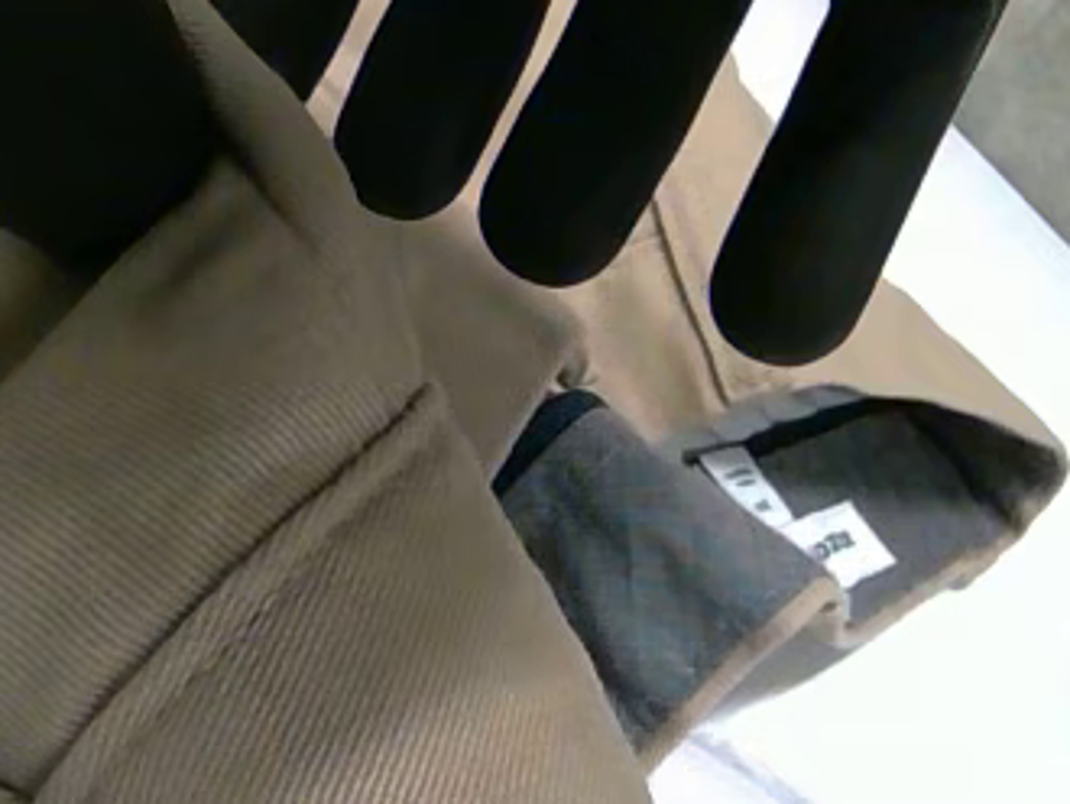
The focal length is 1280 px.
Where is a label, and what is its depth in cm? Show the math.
Location: (860, 555)
Edges: (814, 514), (864, 578)
Size in pixels = sqrt((864 - 814)^2 + (578 - 514)^2) = 81 px
Real size ≈ 1.7 cm
Distance from the camera = focal length * real size / size in pixels = 1280 * 1.7 / 81 = 26.9 cm
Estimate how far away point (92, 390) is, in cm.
9.1
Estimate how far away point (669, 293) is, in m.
0.259
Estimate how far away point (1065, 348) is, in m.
0.525
